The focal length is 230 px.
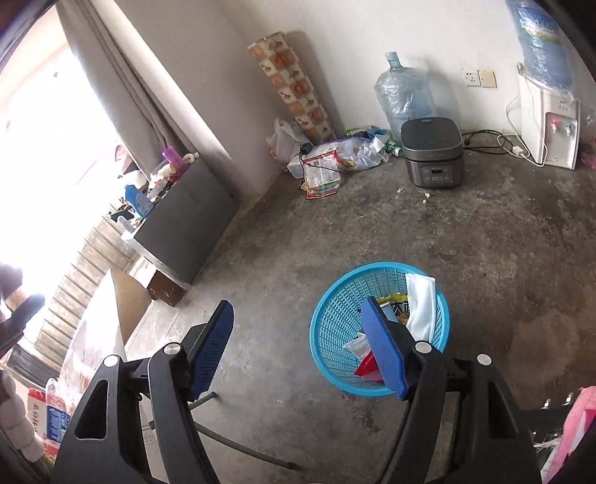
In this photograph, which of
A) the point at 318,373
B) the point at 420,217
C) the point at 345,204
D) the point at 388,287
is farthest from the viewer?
the point at 345,204

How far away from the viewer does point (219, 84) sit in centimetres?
98.5

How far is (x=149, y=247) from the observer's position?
0.93 meters

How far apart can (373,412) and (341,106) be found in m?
1.47

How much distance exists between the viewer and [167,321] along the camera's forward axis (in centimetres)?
103.8

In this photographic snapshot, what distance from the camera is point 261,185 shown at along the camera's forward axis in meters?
1.33

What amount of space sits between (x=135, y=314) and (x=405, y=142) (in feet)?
3.32

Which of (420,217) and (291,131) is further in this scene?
(291,131)

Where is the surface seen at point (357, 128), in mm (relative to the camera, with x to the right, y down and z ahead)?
(389, -740, 1267)

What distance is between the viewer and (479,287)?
18.11 inches

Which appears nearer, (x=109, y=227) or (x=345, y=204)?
(x=345, y=204)

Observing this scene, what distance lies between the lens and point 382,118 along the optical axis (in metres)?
1.11

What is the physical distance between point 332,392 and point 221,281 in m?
0.71

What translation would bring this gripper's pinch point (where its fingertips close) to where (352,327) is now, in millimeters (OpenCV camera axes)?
(133, 155, 377)

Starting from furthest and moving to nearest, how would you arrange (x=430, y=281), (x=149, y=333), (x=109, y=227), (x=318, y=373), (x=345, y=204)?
(x=109, y=227)
(x=149, y=333)
(x=345, y=204)
(x=318, y=373)
(x=430, y=281)

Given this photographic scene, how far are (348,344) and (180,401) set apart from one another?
0.48 m

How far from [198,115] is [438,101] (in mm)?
1253

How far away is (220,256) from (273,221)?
0.33 meters

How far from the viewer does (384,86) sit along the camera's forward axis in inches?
30.30

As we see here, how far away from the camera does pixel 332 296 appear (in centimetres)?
44.9

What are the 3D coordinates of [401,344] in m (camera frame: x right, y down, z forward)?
(0.041, 0.038, 0.077)

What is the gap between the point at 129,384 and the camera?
5.5 centimetres

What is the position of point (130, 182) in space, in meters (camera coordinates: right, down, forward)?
(-1.123, -0.431, 1.224)

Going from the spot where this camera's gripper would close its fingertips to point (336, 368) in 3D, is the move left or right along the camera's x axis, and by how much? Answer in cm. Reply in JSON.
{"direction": "right", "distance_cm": 7.5}

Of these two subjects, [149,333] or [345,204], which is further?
[149,333]

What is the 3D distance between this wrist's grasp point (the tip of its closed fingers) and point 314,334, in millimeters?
307

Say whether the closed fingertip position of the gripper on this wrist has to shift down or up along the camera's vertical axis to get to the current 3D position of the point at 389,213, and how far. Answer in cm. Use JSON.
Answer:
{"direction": "up", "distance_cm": 15.5}
